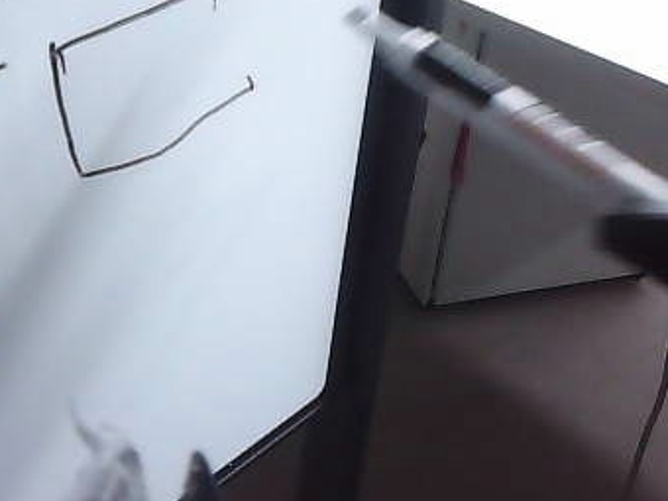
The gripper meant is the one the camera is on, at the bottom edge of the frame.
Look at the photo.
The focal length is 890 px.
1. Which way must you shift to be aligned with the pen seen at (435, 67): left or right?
right
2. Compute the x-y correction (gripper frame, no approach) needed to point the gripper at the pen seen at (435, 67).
Shift 6.9 cm right and 4.4 cm down.
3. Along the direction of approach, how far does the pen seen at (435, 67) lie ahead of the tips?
Roughly 20.0 cm ahead of the tips.
